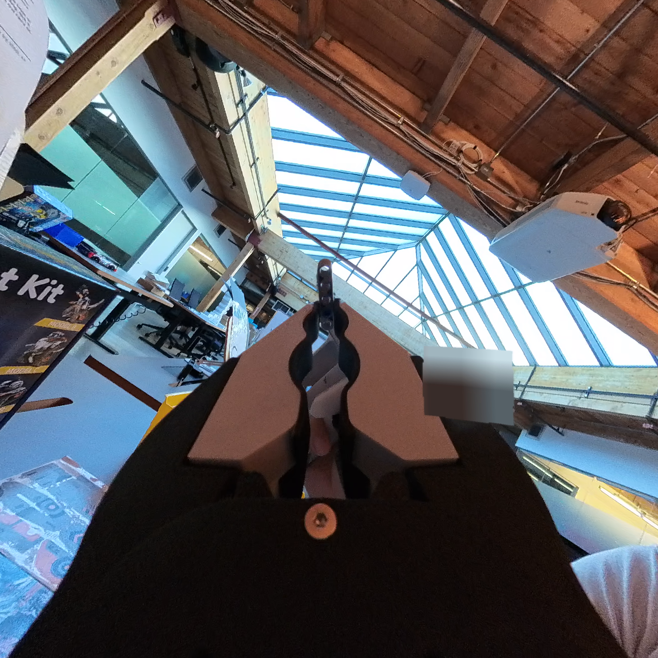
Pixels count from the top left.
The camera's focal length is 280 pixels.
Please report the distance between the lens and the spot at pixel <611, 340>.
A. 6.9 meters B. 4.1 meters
B

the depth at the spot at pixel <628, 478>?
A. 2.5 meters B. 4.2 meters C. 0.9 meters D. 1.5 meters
B

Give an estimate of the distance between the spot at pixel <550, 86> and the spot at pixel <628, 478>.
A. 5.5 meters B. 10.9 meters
A

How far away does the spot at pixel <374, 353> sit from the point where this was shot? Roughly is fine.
0.1 meters

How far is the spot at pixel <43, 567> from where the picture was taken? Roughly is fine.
0.2 meters

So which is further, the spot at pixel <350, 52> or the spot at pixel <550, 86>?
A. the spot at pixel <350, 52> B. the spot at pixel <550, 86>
A

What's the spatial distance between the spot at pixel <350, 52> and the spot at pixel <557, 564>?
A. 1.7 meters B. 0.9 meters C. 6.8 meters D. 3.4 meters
D

